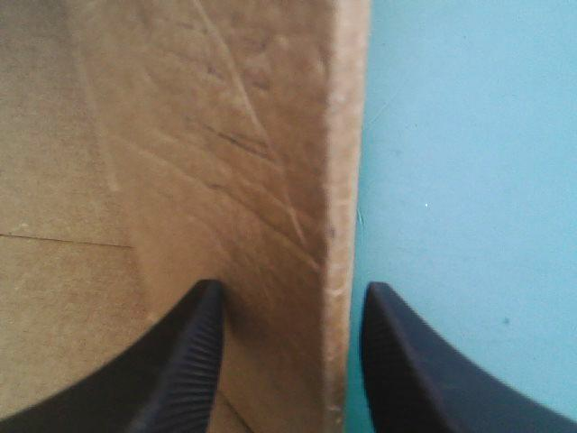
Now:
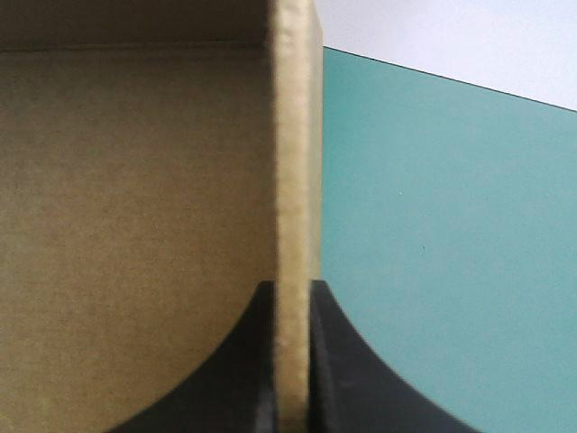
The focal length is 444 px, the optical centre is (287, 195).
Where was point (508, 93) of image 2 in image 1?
out of view
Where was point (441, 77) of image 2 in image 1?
out of view
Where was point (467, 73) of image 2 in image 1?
out of view
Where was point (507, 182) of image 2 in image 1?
out of view
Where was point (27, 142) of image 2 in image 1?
out of view
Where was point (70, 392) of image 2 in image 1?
out of view
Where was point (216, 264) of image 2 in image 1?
out of view
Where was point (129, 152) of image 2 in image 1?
out of view
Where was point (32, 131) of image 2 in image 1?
out of view
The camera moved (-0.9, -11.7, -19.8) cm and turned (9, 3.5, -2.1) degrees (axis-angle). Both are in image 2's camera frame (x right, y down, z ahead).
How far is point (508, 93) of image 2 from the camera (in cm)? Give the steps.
Same point in image 1: out of view, so can't triangulate
Estimated depth ~ 51.7 cm
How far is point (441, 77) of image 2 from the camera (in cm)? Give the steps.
Same point in image 1: out of view, so can't triangulate
Estimated depth ~ 53.6 cm
